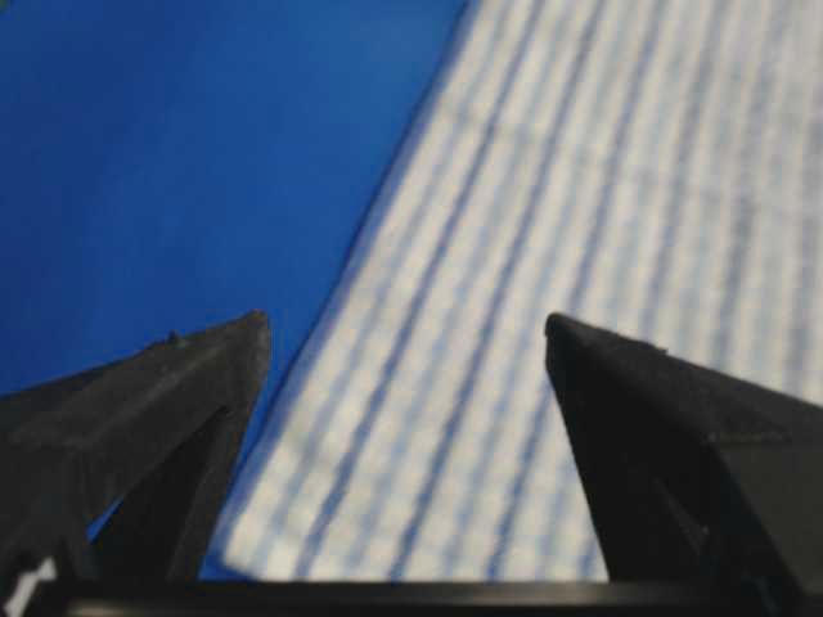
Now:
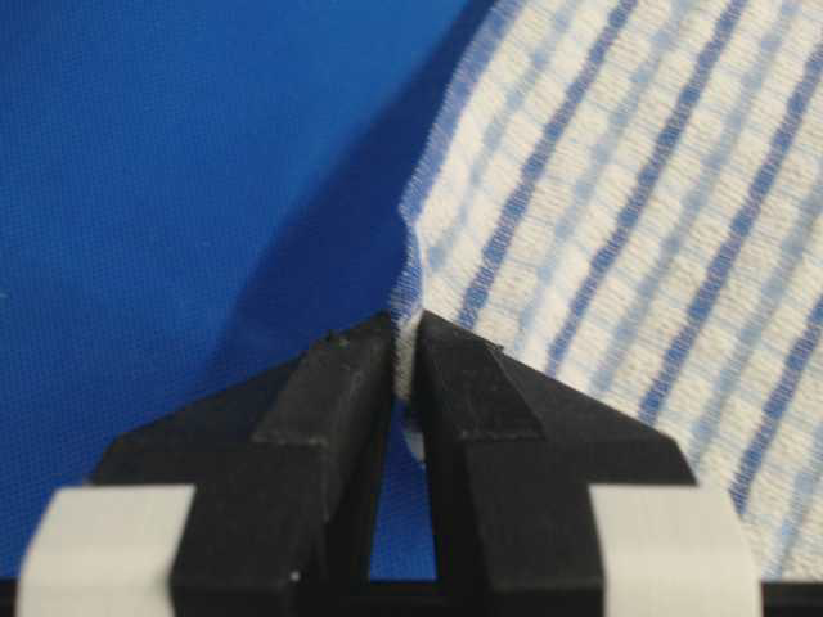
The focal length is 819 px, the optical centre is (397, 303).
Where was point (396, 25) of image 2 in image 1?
[283, 277]
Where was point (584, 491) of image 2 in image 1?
on the gripper
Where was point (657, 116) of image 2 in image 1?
[474, 320]
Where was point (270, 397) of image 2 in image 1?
on the gripper
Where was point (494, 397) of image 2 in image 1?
on the gripper
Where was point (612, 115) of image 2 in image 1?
[441, 323]
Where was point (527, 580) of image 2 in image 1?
on the gripper
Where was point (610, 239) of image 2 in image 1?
[448, 413]
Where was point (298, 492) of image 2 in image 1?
on the gripper
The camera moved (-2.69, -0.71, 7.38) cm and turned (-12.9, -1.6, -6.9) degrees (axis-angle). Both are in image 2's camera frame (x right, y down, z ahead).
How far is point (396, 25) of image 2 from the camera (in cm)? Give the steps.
Same point in image 1: (283, 277)
Lens distortion: small
With the camera's turn undone = (283, 277) rotated by (12.9, 1.6, 6.9) degrees = (318, 76)
Disparity in x = 318 − 396 = -78 px
Pixels from centre = 318 − 397 = -79 px
Depth = (focal length × move right − pixels from centre × move ahead) / disparity = (819 × (-2.69) − (-79) × 7.38) / (-78) = (-2203.11 − (-583.02)) / (-78) = -1620.09 / (-78) = 20.8 cm
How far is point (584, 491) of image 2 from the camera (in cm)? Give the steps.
Same point in image 1: it moves with the camera, so can't triangulate
Estimated depth ≈ 7.8 cm
